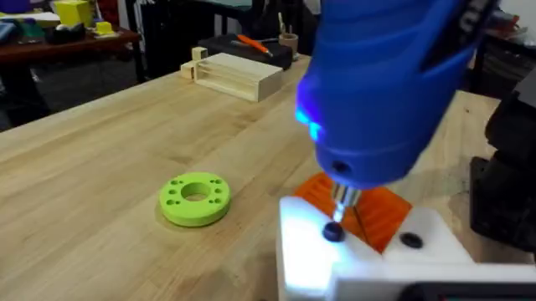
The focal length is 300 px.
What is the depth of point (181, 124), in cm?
57.3
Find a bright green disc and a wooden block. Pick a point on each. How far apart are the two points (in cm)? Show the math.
Bright green disc: at (188, 212), depth ≈ 35.8 cm
Wooden block: at (246, 79), depth ≈ 67.1 cm
Difference in the image plane ≈ 23.9 cm
Depth difference = 67.1 - 35.8 = 31.3 cm
Total distance = √(difference in the image plane² + depth difference²) = √(23.9² + 31.3²) = 39.4 cm
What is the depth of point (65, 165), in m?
0.446
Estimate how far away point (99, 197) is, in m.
0.396
